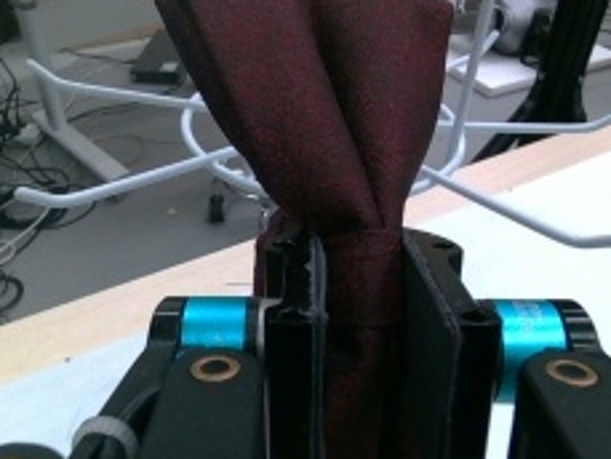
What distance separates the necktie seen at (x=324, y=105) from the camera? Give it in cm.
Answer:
9.5
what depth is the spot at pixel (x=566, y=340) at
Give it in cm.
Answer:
7.9
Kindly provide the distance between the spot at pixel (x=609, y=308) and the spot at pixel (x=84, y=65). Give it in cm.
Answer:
233.9
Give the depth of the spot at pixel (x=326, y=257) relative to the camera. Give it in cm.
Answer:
10.1
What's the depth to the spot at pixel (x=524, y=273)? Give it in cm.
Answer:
44.9
